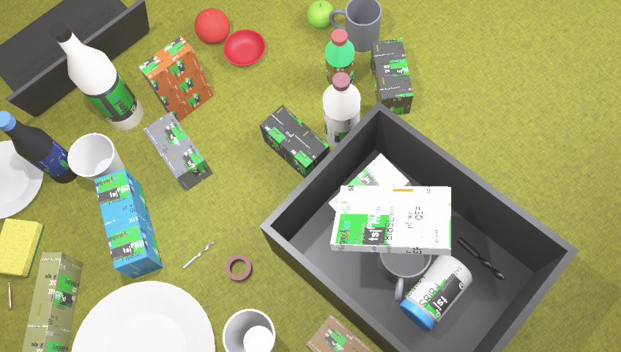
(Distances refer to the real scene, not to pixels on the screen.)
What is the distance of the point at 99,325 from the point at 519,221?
759 mm

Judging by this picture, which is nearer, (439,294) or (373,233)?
(373,233)

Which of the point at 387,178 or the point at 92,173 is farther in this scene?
the point at 92,173

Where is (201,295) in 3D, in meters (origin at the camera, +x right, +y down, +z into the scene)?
(-0.203, 0.222, 1.045)

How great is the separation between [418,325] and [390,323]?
0.049 m

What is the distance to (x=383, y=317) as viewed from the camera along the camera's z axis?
100.8cm

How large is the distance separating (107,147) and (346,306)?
580 millimetres

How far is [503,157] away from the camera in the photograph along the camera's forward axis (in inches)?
43.61

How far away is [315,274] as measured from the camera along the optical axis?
87.5 centimetres

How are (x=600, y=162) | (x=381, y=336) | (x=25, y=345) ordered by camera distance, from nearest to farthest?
(x=381, y=336) < (x=25, y=345) < (x=600, y=162)

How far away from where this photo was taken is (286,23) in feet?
4.110

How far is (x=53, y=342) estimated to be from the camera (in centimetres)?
97.4

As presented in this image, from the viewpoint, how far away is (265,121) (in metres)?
1.081

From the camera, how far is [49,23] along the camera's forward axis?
1.276 m

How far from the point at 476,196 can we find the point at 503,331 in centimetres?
22.7

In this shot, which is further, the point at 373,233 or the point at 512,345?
the point at 512,345

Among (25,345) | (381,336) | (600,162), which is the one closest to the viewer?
(381,336)

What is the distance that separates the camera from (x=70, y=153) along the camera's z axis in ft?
3.511

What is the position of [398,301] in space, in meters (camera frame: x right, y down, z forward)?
(0.159, 0.228, 1.017)

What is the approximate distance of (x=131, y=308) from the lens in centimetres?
103.6

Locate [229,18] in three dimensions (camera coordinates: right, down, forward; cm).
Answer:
(-18.3, -35.5, 126.6)

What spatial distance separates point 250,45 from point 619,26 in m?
0.792

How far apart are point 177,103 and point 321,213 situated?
36.4cm
